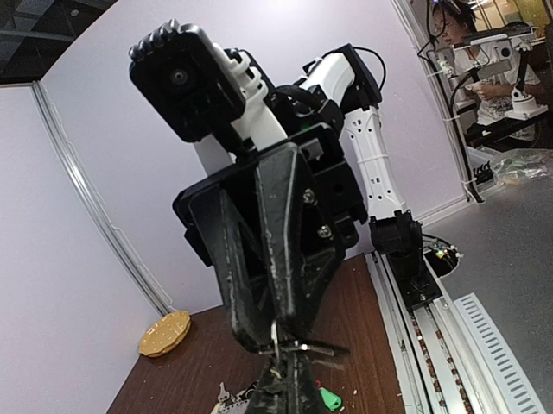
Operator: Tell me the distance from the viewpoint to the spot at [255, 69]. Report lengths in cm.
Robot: Maybe 13.9 cm.
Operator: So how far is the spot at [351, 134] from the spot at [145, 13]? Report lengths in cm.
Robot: Close to 63.2 cm.
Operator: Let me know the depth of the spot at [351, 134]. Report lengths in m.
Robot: Around 0.475 m.
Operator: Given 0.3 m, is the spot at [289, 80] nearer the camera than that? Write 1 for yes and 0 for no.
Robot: 0
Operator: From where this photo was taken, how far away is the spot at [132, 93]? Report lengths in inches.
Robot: Approximately 26.3 in.
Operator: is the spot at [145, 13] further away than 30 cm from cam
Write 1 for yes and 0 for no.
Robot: 1
